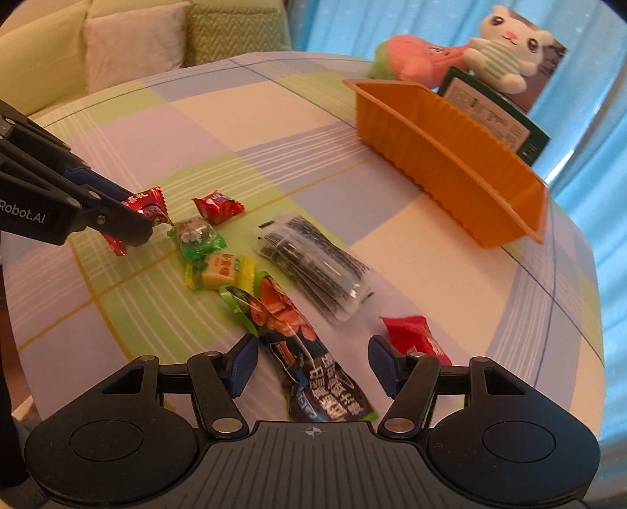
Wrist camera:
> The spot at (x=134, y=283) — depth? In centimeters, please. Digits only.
16
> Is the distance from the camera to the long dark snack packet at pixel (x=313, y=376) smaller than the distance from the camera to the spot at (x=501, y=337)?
yep
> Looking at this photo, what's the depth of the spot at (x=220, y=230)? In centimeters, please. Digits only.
20
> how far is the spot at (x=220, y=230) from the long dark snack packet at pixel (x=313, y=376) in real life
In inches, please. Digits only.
5
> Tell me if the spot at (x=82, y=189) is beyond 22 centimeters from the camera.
nope
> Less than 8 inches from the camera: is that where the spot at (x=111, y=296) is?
yep
